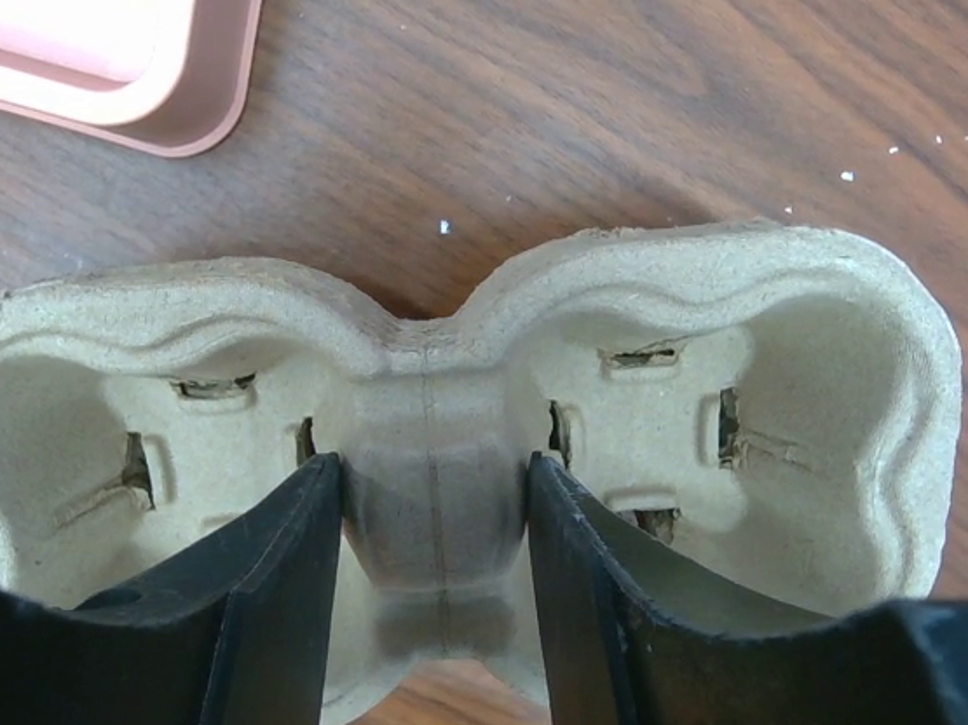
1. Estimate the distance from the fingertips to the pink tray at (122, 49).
Around 4.9 in to the pink tray.
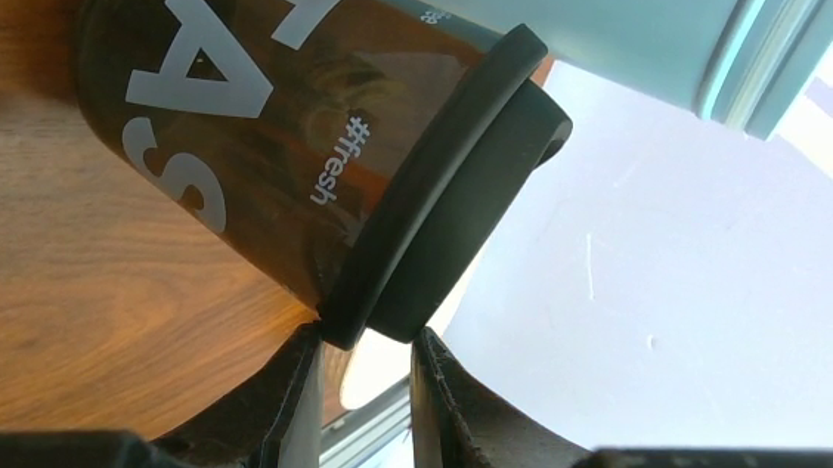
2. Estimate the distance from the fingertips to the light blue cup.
Around 4.6 in to the light blue cup.
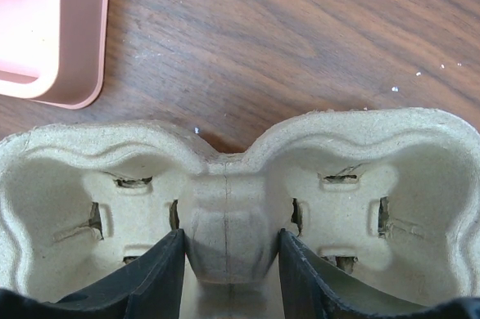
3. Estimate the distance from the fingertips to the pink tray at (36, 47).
Around 5.9 in to the pink tray.
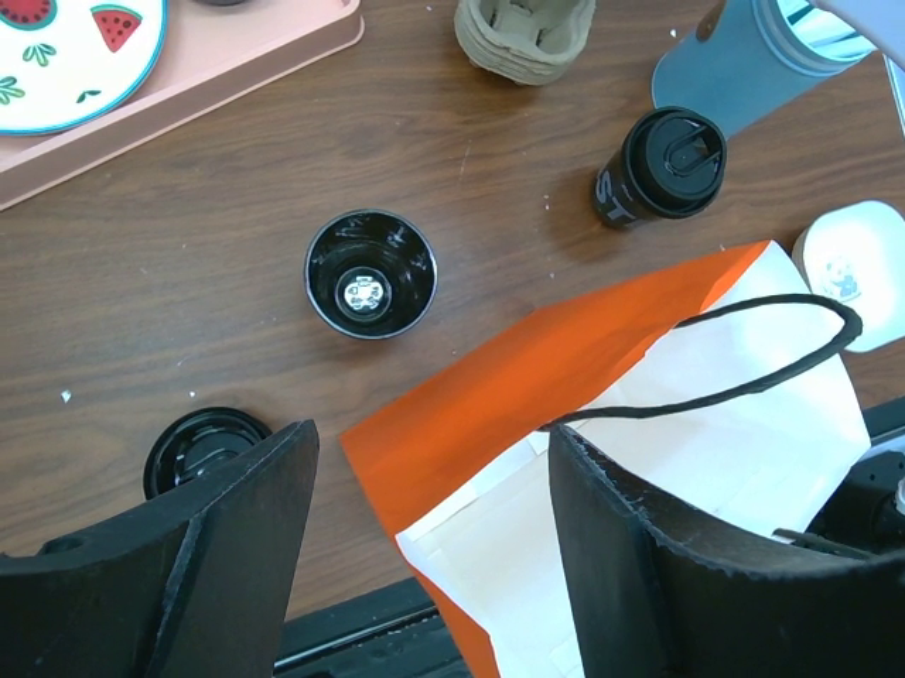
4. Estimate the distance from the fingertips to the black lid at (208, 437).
Around 12.4 in to the black lid at (208, 437).
